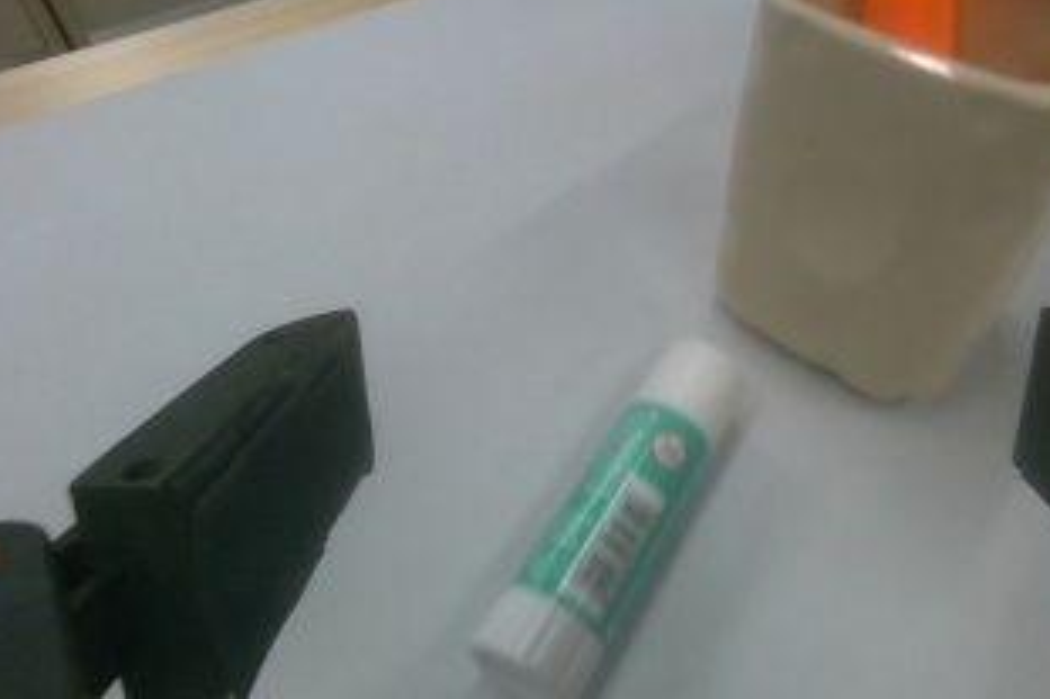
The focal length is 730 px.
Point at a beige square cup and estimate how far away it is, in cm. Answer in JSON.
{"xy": [862, 187], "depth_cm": 17.4}
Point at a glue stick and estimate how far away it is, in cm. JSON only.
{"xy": [555, 623], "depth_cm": 14.9}
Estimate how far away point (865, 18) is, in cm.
20.6
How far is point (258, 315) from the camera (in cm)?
23.7
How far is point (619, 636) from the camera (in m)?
0.17
